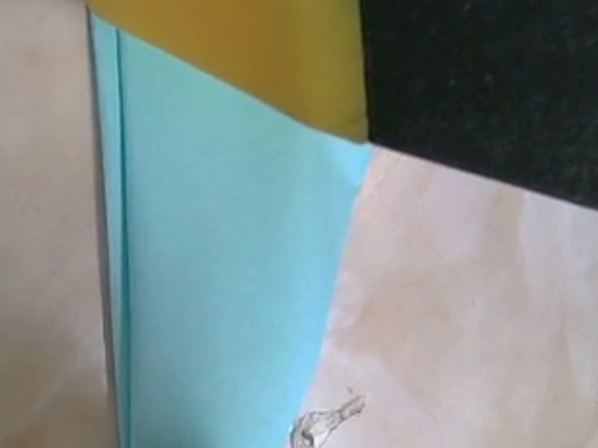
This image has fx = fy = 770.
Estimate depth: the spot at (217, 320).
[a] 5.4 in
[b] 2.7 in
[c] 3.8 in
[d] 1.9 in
[c]
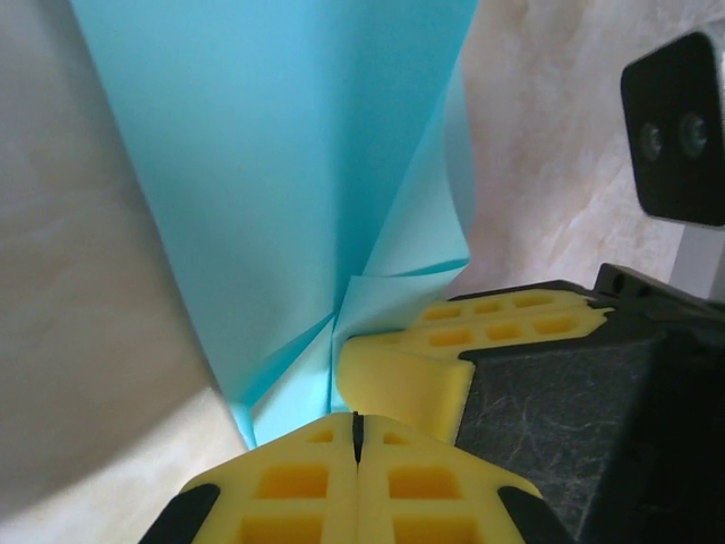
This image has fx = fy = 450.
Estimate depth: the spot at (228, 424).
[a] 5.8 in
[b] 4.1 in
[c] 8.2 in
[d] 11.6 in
[b]
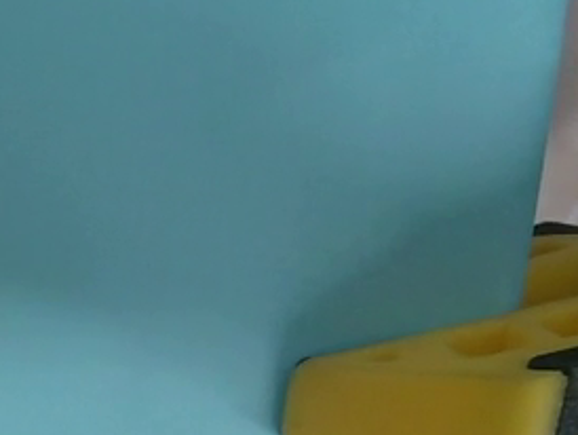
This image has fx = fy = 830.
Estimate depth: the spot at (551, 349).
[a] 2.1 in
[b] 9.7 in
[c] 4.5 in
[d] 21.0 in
[c]
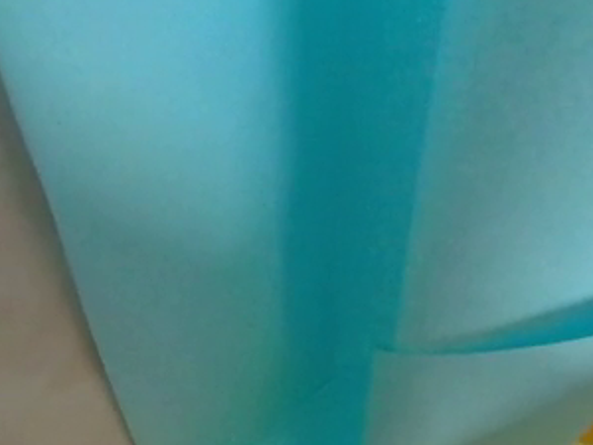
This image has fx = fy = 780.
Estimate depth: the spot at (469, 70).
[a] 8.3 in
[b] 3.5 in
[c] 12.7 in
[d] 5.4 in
[b]
